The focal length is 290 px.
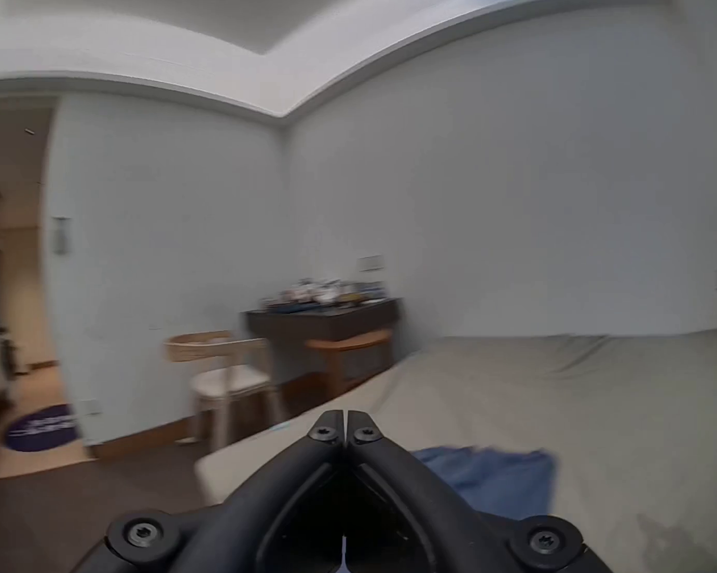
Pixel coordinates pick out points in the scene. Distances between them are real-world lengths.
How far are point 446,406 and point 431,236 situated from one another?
109.9cm

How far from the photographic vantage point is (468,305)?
1.610m

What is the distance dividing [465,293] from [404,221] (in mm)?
579

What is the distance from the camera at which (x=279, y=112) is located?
2244mm

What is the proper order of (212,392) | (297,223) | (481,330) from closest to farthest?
(212,392), (481,330), (297,223)

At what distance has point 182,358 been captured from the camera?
1187mm

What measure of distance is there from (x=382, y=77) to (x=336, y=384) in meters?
2.019

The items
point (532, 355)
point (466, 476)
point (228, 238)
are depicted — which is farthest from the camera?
point (228, 238)

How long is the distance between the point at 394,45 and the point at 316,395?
2.635m

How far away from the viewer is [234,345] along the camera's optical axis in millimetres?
1263

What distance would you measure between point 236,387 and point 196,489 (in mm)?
566

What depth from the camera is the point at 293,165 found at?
2374 mm

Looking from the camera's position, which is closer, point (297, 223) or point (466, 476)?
point (466, 476)

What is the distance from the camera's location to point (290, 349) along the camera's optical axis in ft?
7.614

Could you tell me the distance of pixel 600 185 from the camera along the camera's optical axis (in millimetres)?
1080

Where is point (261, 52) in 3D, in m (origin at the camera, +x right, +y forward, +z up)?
(-0.725, 1.701, 1.782)

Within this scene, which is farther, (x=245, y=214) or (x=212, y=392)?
(x=245, y=214)

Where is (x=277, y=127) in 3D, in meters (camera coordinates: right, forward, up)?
(-0.730, 2.366, 1.449)

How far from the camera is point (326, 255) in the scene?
224.3cm

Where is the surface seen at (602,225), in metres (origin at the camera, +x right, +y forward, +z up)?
(1.191, 1.102, 0.292)

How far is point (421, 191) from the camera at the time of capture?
1.705 metres

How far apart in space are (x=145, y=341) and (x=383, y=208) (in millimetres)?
1738

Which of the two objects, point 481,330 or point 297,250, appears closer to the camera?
point 481,330
